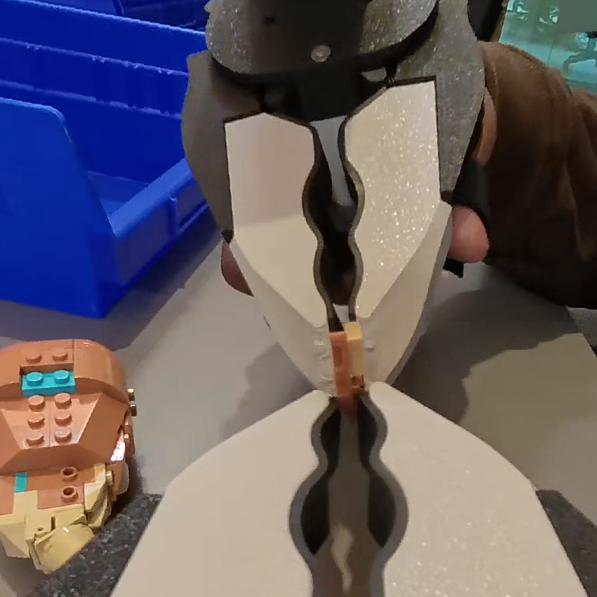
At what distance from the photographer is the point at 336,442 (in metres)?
0.120

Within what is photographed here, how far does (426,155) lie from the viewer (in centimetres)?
17.9

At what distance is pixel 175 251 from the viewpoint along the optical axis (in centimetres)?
40.9

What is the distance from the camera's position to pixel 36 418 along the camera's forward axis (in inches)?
7.72

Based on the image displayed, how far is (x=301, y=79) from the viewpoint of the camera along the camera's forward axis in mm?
204

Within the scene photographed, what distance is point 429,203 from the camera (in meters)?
0.171

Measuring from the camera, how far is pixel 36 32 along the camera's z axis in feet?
1.559

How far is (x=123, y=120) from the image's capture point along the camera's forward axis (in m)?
0.481

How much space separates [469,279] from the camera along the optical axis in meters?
0.410
